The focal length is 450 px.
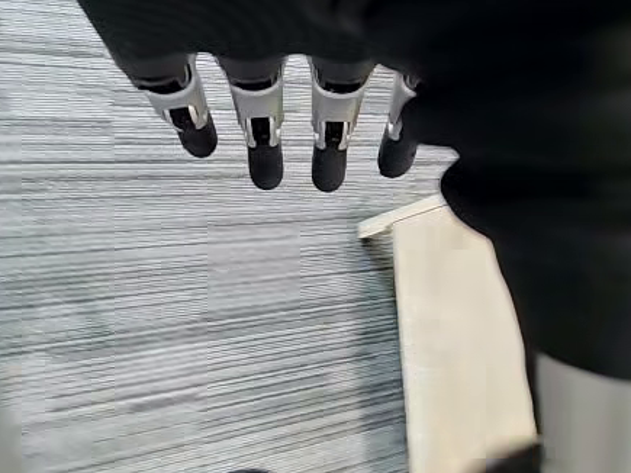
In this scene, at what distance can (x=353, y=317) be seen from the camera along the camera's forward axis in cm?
59.5

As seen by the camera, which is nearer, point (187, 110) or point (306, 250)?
point (187, 110)

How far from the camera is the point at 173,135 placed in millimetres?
522

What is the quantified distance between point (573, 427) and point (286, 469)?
0.535 meters

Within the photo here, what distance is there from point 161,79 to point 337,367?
0.521 metres

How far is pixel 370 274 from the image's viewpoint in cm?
61.1

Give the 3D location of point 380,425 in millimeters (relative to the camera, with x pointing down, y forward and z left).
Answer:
(250, 605, -86)

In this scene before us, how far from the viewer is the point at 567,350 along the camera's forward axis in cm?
7.4

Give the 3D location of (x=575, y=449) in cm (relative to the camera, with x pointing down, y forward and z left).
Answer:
(3.9, 8.4, -4.7)

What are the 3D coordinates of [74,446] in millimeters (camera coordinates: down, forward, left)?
(213, 465, 245)

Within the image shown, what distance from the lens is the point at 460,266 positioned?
1.582 ft

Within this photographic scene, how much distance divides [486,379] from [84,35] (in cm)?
55.7

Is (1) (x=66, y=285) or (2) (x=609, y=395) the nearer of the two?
(2) (x=609, y=395)

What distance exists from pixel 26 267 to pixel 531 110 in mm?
514

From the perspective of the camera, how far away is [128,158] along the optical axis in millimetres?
504

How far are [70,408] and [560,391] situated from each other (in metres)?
0.507

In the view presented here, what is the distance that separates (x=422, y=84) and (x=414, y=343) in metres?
0.508

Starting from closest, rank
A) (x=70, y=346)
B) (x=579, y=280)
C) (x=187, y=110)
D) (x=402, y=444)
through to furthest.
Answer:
1. (x=579, y=280)
2. (x=187, y=110)
3. (x=70, y=346)
4. (x=402, y=444)

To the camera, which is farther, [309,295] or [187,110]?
[309,295]

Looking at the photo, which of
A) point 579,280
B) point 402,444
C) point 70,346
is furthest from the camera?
point 402,444

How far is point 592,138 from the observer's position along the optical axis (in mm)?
53

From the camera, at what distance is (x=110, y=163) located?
498 millimetres

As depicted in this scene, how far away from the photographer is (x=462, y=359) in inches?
18.95
